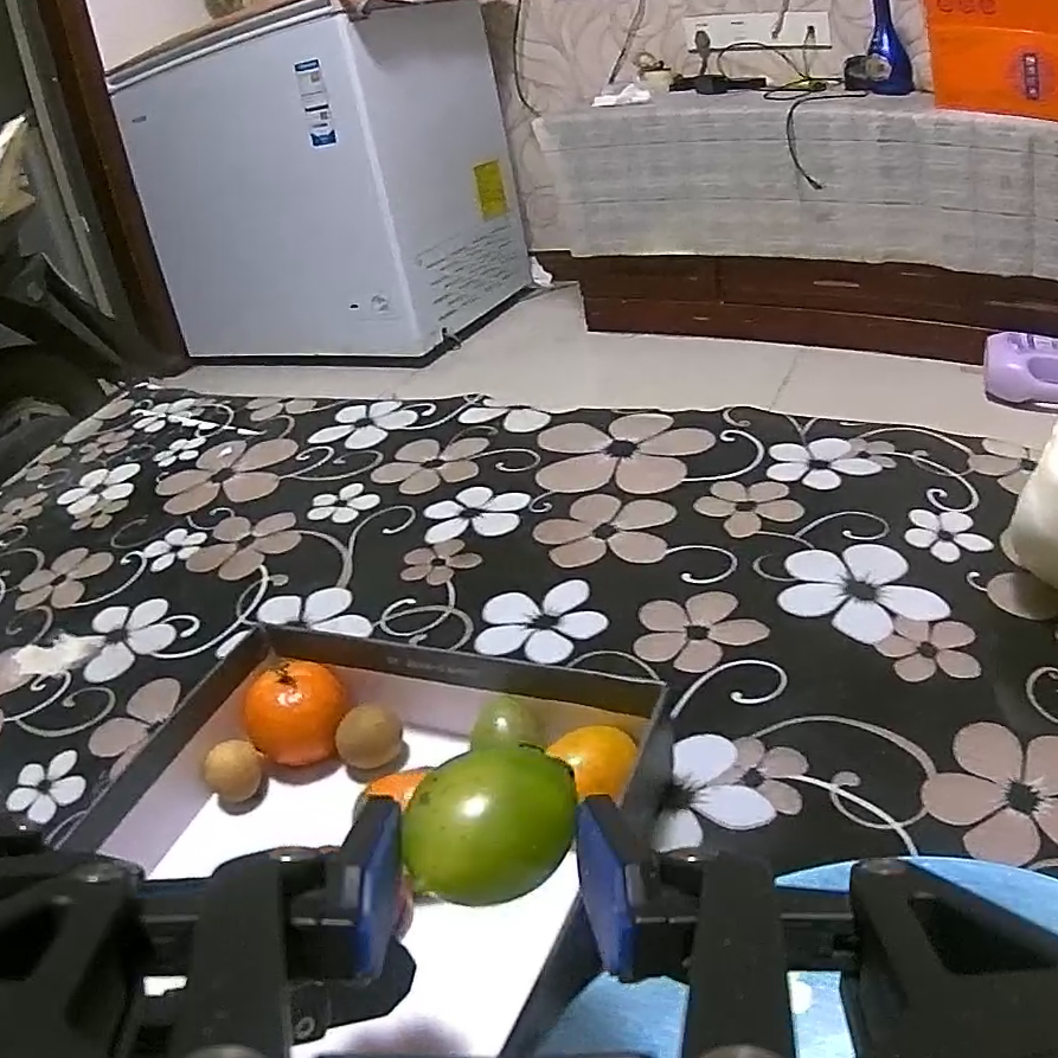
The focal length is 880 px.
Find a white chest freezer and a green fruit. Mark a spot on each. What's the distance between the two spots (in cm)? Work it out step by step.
White chest freezer: pixel (328, 205), depth ≈ 179.2 cm
Green fruit: pixel (489, 840), depth ≈ 13.8 cm
Difference across the image ≈ 98.0 cm
Depth difference = 179.2 − 13.8 = 165.4 cm
Distance = √(difference across the image² + depth difference²) = √(98.0² + 165.4²) = 192.3 cm
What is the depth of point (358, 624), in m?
0.42
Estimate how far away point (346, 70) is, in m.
1.55
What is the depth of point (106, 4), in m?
1.78
